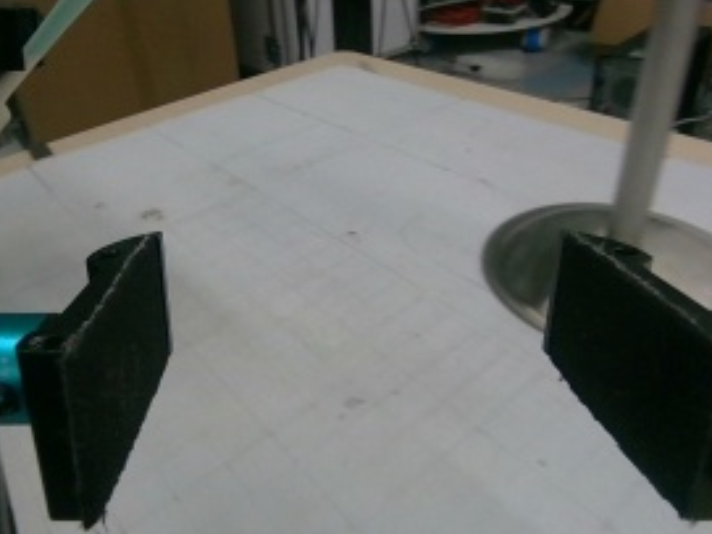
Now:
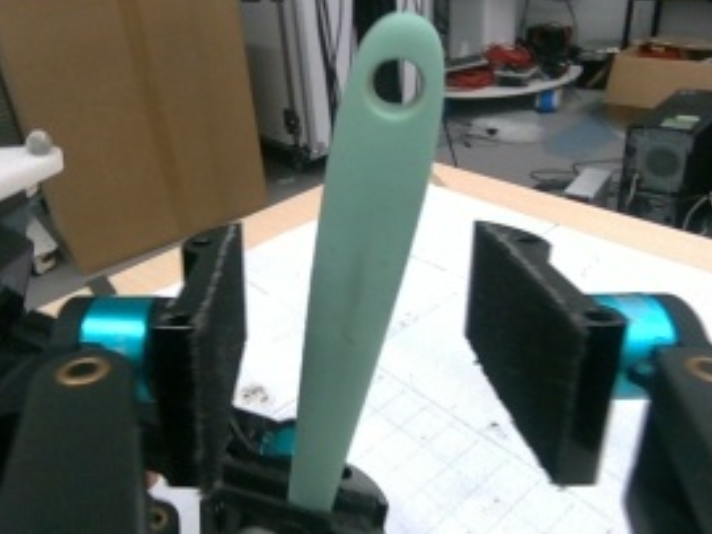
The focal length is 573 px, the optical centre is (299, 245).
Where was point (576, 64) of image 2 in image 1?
[566, 3]
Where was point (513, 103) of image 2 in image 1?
[500, 42]
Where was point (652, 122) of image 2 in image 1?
[621, 52]
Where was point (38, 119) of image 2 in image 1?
hidden
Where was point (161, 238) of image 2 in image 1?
hidden
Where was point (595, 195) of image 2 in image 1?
hidden
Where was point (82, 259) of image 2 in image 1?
hidden
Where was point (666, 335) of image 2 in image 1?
on the gripper
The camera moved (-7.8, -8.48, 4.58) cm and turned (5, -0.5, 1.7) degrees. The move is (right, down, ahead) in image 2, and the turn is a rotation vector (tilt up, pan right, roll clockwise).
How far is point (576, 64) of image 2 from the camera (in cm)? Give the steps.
Same point in image 1: (566, 3)
Lens distortion: small
Corrected for the turn = (566, 3) rotated by (-5, 0.5, -1.7) degrees = (557, 52)
Shift in x = 557 - 576 = -19 px
Pixels from centre = 557 - 299 = 258 px
Depth = (focal length * move right - pixels from centre * move ahead) / shift = (573 * (-7.8) - 258 * 4.58) / (-19) = (-4469.4 - 1181.64) / (-19) = -5651.04 / (-19) = 297.4 cm
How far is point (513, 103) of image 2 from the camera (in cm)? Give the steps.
Same point in image 1: (500, 42)
Lens distortion: small
Corrected for the turn = (500, 42) rotated by (-5, 0.5, -1.7) degrees = (495, 90)
Shift in x = 495 - 513 = -18 px
Pixels from centre = 495 - 299 = 196 px
Depth = (focal length * move right - pixels from centre * move ahead) / shift = (573 * (-7.8) - 196 * 4.58) / (-18) = (-4469.4 - 897.68) / (-18) = -5367.08 / (-18) = 298.2 cm
